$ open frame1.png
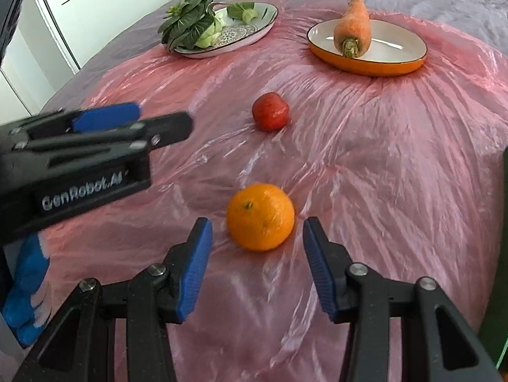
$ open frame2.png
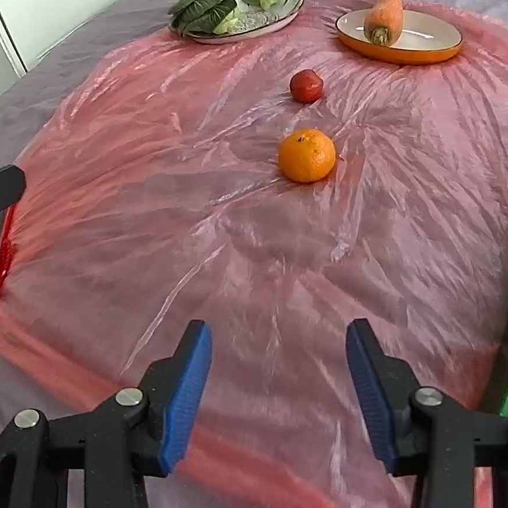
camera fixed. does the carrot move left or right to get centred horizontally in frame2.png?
left
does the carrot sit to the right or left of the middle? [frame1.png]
right
